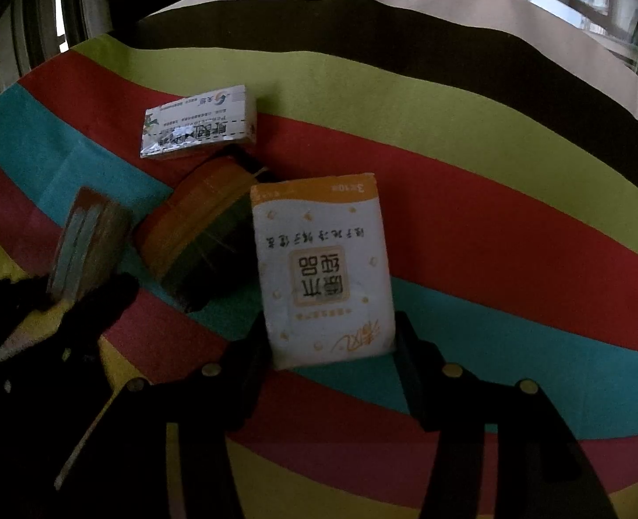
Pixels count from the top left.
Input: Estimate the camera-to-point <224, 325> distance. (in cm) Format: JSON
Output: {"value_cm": 13.3}
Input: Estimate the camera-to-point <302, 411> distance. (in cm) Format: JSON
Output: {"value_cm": 12.5}
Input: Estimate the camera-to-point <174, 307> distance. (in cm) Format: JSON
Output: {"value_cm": 13.8}
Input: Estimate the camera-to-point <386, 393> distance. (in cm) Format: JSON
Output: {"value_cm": 12.8}
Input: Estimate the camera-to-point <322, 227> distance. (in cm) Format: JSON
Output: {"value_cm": 10.2}
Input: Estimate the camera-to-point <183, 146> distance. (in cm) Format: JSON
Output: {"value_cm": 12.8}
